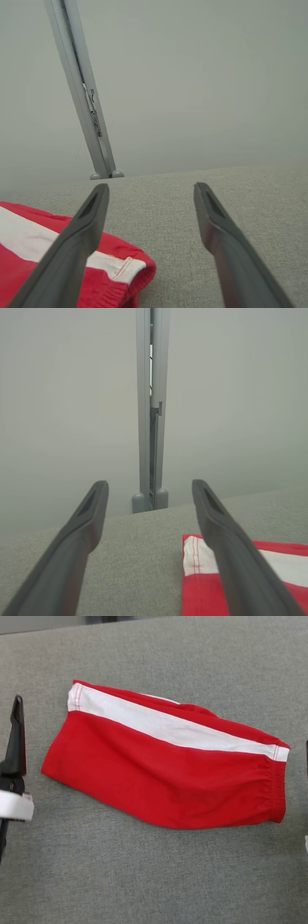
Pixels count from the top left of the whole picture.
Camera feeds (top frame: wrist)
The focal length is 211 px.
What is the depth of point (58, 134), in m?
0.673
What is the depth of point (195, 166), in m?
0.682
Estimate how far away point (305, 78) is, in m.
0.523
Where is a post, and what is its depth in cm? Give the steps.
Pixel: (84, 94)
Opposite edges: (70, 92), (95, 85)
Size in pixels = √((95 − 70)² + (92 − 85)²) = 26 px
Physical size ≈ 7.7 cm
Depth = focal length × physical size / size in pixels = 211 × 7.7 / 26 = 62.5 cm
